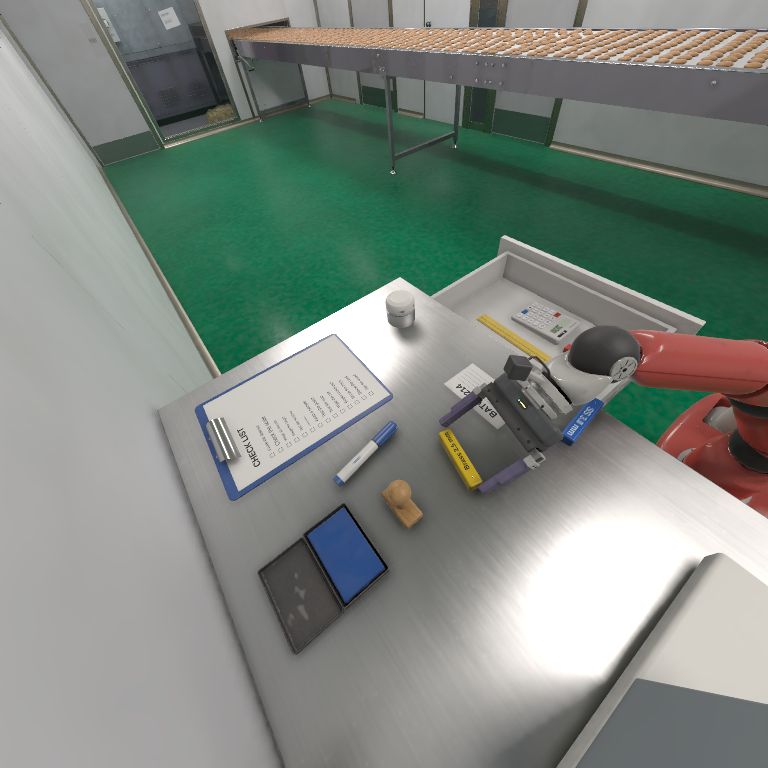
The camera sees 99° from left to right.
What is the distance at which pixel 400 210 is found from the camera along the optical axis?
301.2 cm

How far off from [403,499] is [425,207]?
316.0cm

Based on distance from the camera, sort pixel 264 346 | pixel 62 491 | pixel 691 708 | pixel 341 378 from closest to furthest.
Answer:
pixel 691 708, pixel 62 491, pixel 341 378, pixel 264 346

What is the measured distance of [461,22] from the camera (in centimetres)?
360.5

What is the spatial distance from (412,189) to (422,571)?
360.5 cm

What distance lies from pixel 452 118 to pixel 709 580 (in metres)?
5.483

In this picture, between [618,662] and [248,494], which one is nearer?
[618,662]

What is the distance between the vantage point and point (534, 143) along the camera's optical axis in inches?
145.03

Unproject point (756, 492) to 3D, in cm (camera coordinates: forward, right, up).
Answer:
(77.8, 89.6, -26.1)

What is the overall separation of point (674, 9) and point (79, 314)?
4223 mm

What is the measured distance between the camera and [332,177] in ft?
12.044

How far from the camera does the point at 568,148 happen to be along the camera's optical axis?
135.04 inches

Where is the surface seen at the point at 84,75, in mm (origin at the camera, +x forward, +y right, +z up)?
(4227, -3912, 4029)

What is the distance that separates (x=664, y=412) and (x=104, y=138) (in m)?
7.190

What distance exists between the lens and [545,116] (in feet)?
11.327

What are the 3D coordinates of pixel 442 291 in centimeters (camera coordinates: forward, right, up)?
(87.6, 15.8, 25.0)

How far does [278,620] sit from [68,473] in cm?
28.3

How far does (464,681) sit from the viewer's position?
35.5cm

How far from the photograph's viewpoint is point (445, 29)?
3.135 m

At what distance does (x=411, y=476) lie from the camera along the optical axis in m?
0.503

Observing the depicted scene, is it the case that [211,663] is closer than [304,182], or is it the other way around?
[211,663]

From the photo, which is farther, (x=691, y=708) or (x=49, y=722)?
(x=691, y=708)

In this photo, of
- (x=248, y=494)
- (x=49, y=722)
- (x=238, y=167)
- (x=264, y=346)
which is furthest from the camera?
(x=238, y=167)
